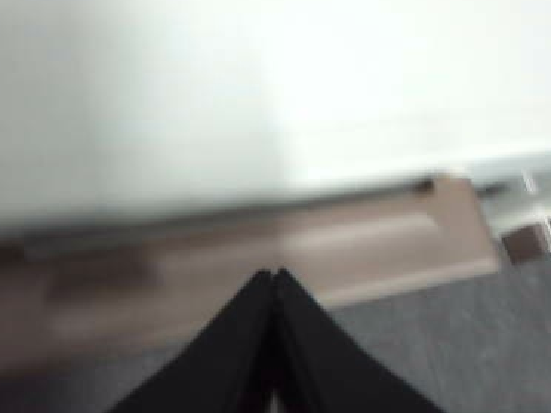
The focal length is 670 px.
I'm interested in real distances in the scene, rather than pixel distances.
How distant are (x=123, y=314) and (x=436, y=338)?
0.276 metres

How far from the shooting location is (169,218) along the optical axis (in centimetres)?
15.6

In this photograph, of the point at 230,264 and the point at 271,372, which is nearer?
the point at 271,372

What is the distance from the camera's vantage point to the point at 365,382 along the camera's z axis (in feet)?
0.292

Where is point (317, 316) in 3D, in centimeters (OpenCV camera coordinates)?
(0.7, 1.8, 11.0)

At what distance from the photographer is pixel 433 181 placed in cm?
18.4

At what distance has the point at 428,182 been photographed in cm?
18.4

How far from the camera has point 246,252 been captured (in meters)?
0.164

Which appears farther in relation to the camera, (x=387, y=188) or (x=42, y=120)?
(x=387, y=188)

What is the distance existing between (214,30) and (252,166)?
0.038m

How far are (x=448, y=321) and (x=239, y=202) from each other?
272 millimetres

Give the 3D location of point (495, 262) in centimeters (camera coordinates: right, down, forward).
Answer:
(5.9, 1.5, 18.4)

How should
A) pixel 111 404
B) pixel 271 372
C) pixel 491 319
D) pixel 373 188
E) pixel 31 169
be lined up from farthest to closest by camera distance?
pixel 491 319, pixel 111 404, pixel 373 188, pixel 31 169, pixel 271 372

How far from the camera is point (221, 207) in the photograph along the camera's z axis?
0.157 metres

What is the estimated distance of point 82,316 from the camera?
0.486 ft

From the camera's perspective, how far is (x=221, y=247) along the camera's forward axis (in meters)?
0.162

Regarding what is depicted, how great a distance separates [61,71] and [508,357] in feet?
1.096
